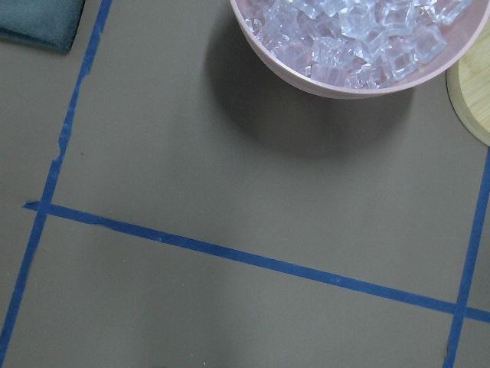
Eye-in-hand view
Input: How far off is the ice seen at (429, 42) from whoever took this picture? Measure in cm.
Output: 28.7 centimeters
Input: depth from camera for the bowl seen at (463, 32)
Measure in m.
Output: 0.269 meters
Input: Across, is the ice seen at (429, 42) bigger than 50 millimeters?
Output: no
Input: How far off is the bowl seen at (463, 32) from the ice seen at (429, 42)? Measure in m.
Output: 0.024 meters
